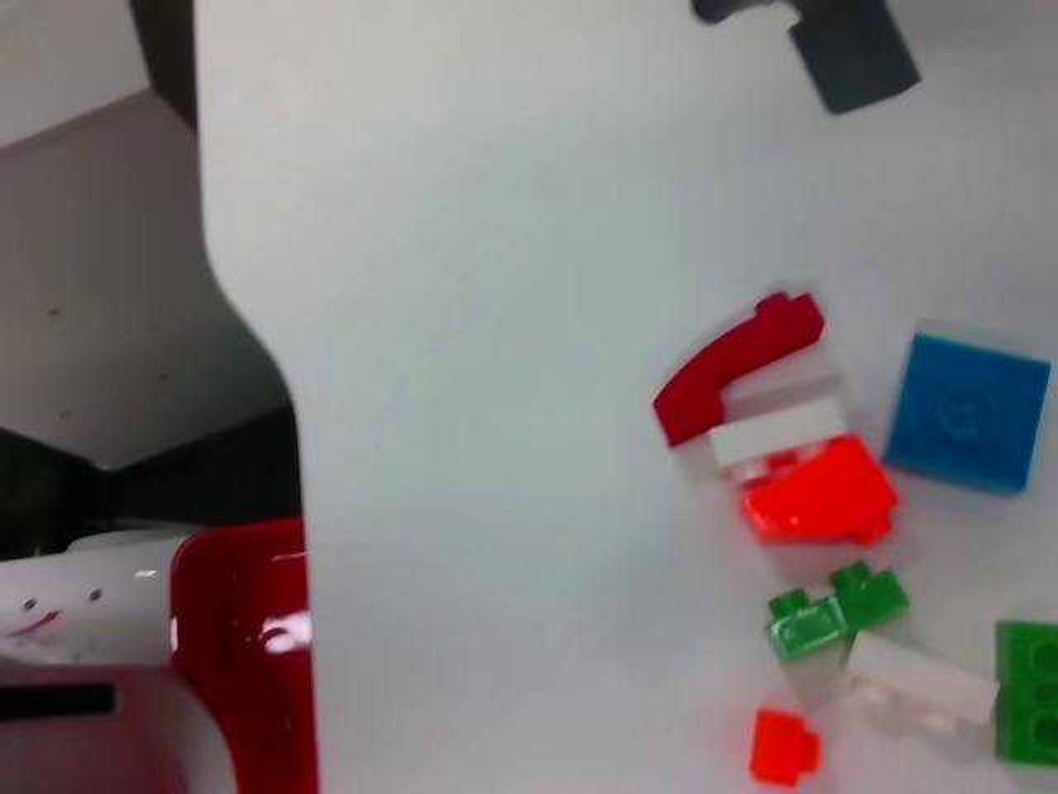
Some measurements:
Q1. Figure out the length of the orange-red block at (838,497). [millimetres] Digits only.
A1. 30

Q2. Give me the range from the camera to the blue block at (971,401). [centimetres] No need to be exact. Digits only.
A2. 24

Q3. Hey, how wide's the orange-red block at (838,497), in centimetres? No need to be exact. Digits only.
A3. 2

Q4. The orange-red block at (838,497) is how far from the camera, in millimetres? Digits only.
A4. 236

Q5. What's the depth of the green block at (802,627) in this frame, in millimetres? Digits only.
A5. 232

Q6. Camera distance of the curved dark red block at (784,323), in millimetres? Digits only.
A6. 249

